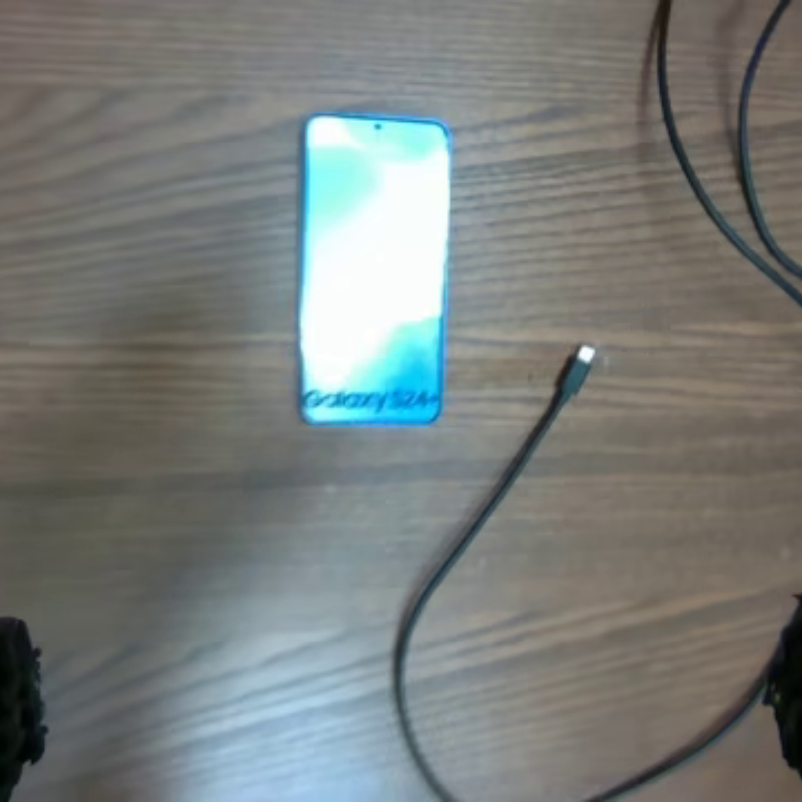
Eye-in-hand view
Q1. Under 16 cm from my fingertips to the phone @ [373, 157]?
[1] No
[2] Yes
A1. [1] No

